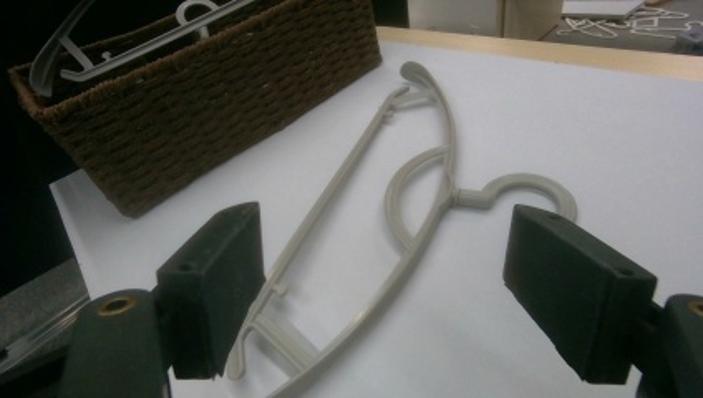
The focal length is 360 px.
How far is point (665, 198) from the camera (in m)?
0.24
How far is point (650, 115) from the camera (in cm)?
30.7
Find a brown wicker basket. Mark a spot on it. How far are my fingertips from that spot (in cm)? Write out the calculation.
Where the fingertips would meet: at (379, 220), depth ≈ 11.2 cm
Brown wicker basket: at (150, 125), depth ≈ 34.5 cm
Forward = object depth - fingertip depth = 34.5 - 11.2 = 23.3 cm
Right of the fingertips ≈ -20.2 cm
Down from the fingertips ≈ -7.8 cm
Total distance = √(forward² + right² + down²) = √(23.3² + (-20.2)² + (-7.8)²) = 31.8 cm
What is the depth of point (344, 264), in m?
0.27
